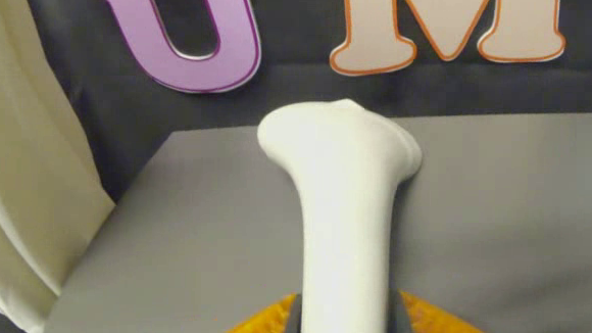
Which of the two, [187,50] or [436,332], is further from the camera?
[187,50]

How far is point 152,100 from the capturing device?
51.9 centimetres

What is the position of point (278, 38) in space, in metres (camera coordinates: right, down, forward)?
(-0.029, -0.188, 0.397)

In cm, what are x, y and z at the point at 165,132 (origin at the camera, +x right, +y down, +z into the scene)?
(-24.1, -6.8, 56.7)

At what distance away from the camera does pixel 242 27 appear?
1.291 feet

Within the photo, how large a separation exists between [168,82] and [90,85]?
19.5 centimetres

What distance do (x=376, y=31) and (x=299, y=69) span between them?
118 millimetres

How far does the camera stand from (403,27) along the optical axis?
352 millimetres

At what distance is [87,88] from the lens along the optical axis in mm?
520

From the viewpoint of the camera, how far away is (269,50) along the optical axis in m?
0.412

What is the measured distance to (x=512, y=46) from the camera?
327 mm

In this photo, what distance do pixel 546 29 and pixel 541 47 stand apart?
0.104ft

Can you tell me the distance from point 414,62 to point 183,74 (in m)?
0.337

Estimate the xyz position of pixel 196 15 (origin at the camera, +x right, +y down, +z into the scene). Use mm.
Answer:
(-146, -230, 391)

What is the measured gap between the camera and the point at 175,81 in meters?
0.478

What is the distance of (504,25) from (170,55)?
0.465 m

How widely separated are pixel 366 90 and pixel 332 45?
0.288 ft

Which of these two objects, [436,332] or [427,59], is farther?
[427,59]

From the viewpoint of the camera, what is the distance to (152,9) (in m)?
0.392

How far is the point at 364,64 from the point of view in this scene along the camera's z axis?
0.401 metres
